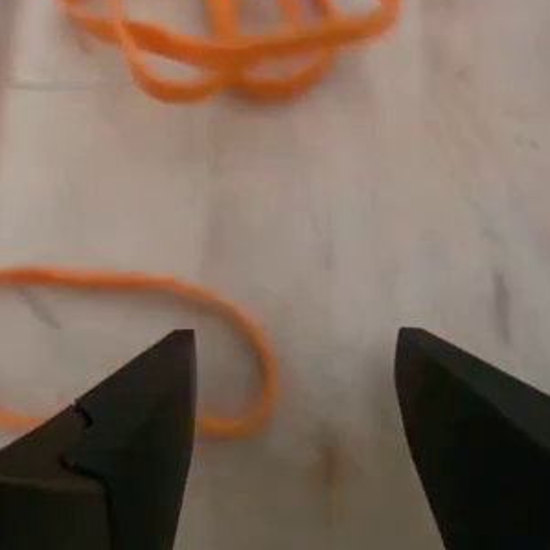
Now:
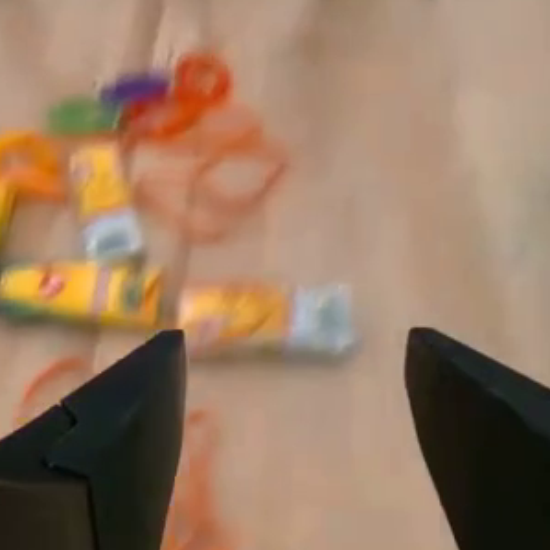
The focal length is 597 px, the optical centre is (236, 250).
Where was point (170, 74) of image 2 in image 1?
out of view
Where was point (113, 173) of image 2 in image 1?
out of view
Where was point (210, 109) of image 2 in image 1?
out of view
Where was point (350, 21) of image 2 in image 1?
out of view
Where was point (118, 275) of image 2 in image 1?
out of view
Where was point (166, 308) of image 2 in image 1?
out of view
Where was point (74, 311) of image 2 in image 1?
out of view
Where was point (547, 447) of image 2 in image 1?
on the gripper
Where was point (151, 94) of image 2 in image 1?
out of view
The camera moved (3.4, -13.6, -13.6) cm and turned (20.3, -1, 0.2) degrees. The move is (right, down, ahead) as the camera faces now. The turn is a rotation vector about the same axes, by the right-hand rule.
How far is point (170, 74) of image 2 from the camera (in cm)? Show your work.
Same point in image 1: out of view, so can't triangulate
Depth by eye ≈ 47.4 cm
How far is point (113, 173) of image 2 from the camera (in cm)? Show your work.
Same point in image 1: out of view, so can't triangulate
Depth by eye ≈ 39.3 cm
